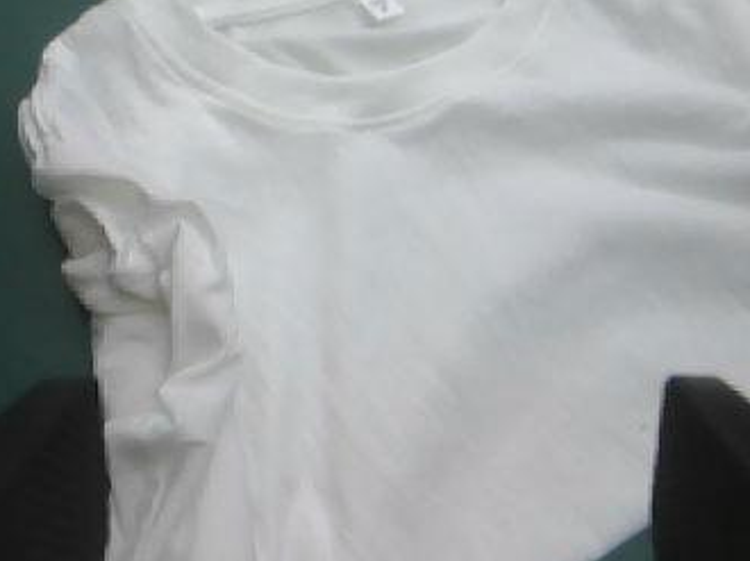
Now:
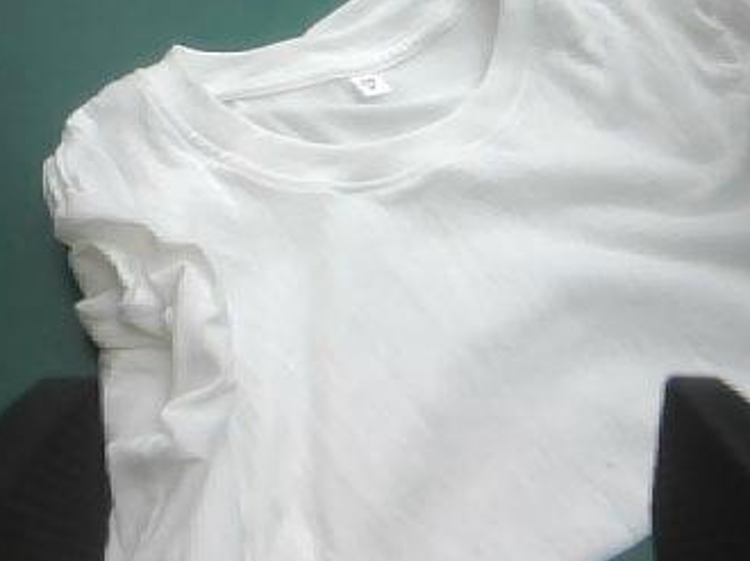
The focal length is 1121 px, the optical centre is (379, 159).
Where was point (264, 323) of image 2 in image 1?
[270, 279]
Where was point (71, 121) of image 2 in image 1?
[48, 54]
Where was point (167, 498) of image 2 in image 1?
[169, 482]
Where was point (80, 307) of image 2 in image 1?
[67, 268]
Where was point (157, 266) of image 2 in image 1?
[150, 226]
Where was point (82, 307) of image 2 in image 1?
[69, 268]
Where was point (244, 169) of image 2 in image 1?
[243, 106]
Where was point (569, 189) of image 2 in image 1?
[602, 121]
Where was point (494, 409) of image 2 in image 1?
[520, 369]
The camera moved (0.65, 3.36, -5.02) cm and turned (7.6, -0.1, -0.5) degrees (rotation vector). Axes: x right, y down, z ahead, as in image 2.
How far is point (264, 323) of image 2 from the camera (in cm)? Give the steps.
In image 1: (270, 279)
Lens distortion: small
Without the rotation = (270, 279) rotated by (-7.6, 0.1, 0.5) degrees = (268, 431)
Shift in y = 431 − 323 = 108 px
Pixels from centre = 431 − 159 = 272 px
Depth = (focal length × move down − pixels from centre × move ahead) ÷ shift = (1121 × 3.36 − 272 × (-5.02)) ÷ 108 = (3766.56 − (-1365.44)) ÷ 108 = 5132 ÷ 108 = 47.5 cm
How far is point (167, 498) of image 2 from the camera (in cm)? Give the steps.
In image 1: (169, 482)
Lens distortion: small
Without the rotation = (169, 482) rotated by (-7.6, 0.1, 0.5) degrees = (157, 648)
Shift in y = 648 − 498 = 150 px
Pixels from centre = 648 − 159 = 489 px
Depth = (focal length × move down − pixels from centre × move ahead) ÷ shift = (1121 × 3.36 − 489 × (-5.02)) ÷ 150 = (3766.56 − (-2454.78)) ÷ 150 = 6221.34 ÷ 150 = 41.5 cm
